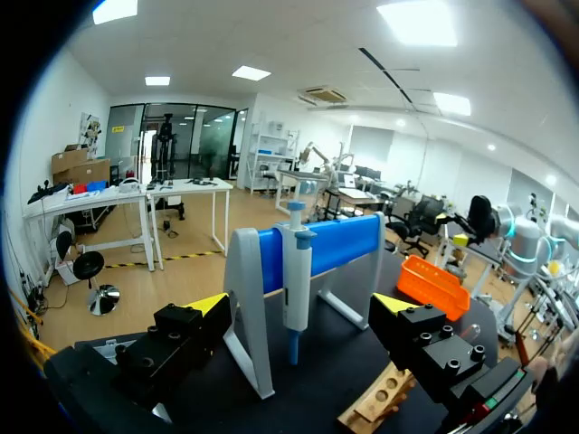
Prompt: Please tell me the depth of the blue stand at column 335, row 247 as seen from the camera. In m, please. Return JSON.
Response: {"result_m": 0.27}

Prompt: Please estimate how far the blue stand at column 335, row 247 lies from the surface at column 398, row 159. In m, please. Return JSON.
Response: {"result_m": 5.70}

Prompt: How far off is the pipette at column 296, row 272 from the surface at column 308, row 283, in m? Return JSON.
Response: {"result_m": 0.02}

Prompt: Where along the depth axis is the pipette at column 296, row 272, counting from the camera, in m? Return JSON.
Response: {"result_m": 0.19}

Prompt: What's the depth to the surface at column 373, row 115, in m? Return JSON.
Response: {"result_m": 3.92}

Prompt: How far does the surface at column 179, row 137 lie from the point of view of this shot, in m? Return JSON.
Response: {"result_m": 4.16}

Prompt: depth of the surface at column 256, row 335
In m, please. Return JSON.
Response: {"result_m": 0.19}

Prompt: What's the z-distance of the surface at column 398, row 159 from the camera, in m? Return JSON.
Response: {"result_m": 4.81}

